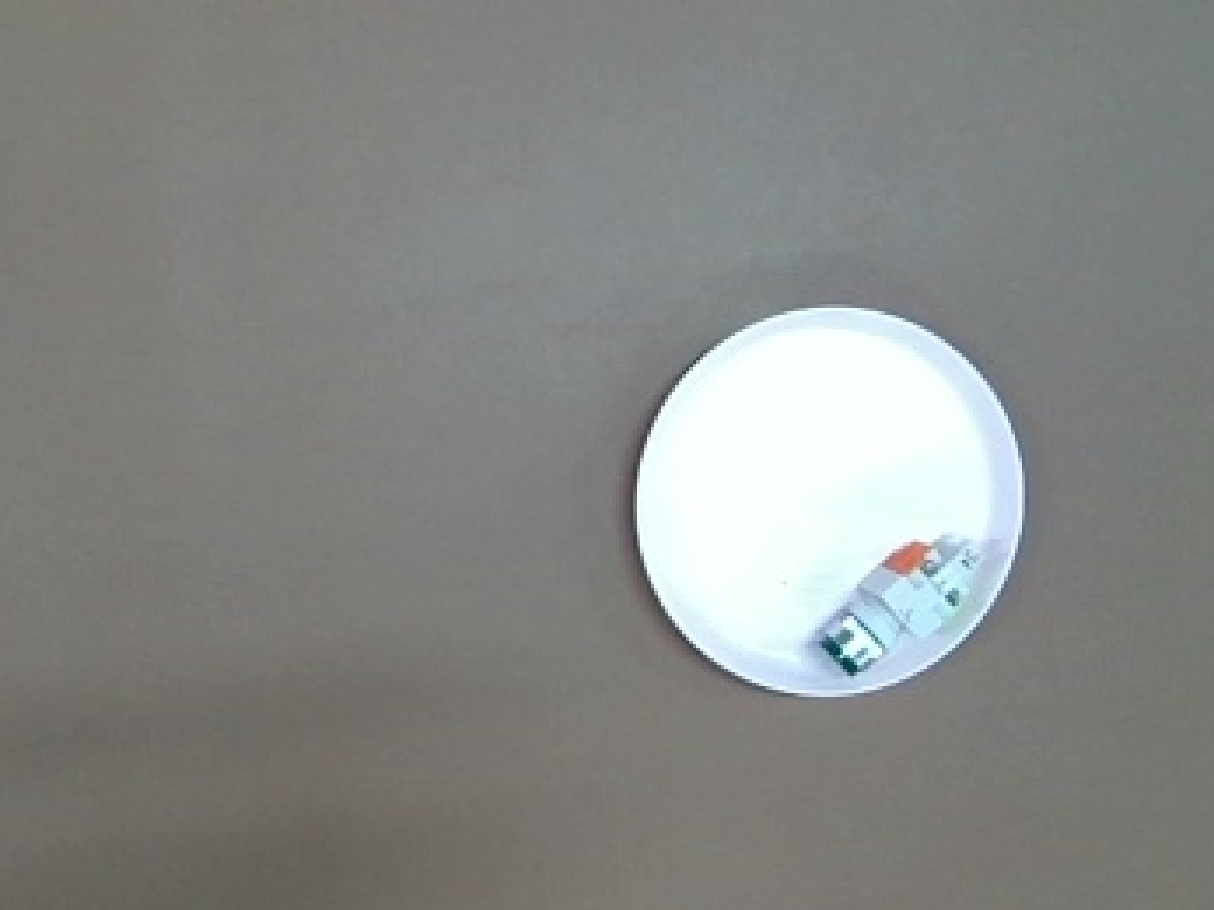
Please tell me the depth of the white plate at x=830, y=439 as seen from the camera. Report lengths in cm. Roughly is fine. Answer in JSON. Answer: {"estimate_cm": 65}
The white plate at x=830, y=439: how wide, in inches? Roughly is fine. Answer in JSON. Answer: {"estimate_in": 7}
